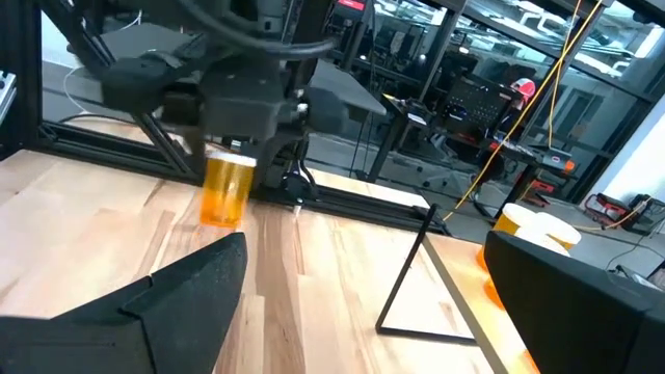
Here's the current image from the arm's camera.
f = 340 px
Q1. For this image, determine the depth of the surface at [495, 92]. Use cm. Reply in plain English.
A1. It's 215 centimeters away.

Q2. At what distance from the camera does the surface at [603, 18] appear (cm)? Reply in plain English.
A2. The depth is 363 centimeters.

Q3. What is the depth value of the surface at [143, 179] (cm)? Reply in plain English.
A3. 51 centimeters or so.

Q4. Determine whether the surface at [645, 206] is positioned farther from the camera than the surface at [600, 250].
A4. yes

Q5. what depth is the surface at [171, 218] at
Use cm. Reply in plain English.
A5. It's about 46 centimeters away.

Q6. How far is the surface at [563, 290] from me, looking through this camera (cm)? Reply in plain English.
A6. That's 7 centimeters.

